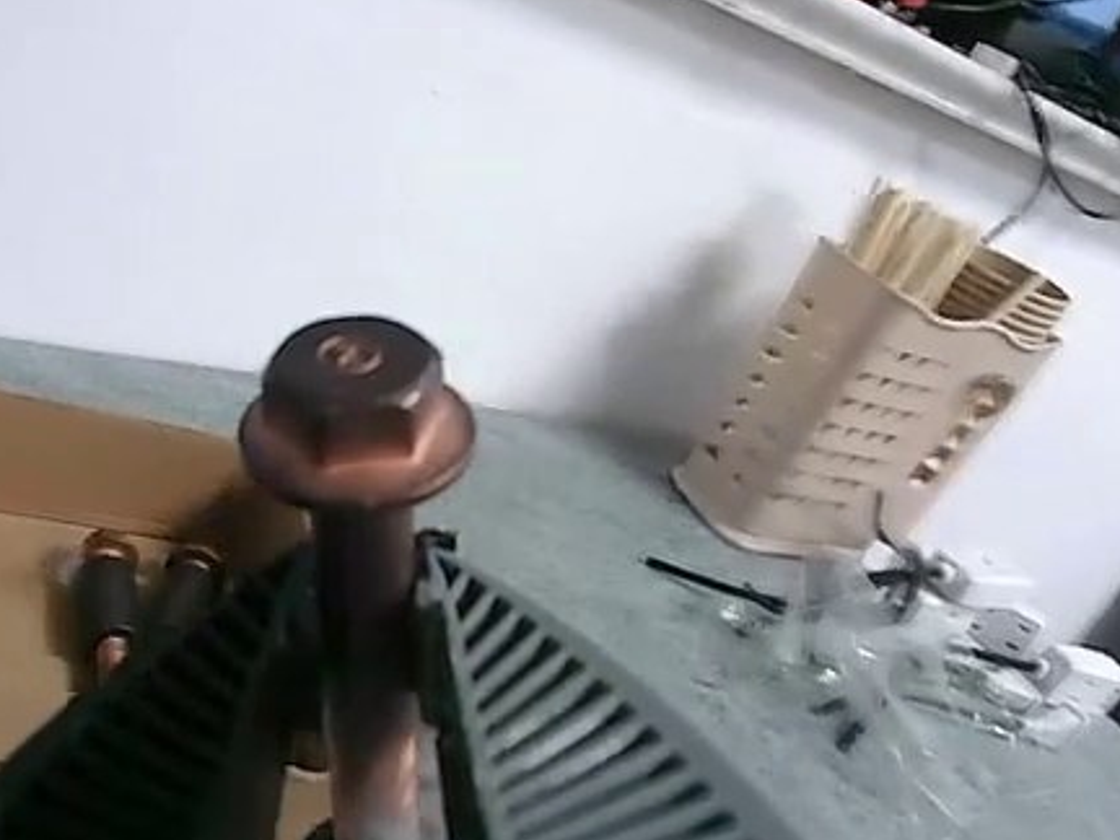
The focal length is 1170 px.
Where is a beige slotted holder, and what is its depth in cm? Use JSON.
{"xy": [862, 395], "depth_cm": 55.3}
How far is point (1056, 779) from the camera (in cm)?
51.1
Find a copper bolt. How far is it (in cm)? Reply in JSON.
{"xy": [356, 429], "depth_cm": 11.1}
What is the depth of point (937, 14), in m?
0.579
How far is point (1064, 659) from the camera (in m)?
0.552
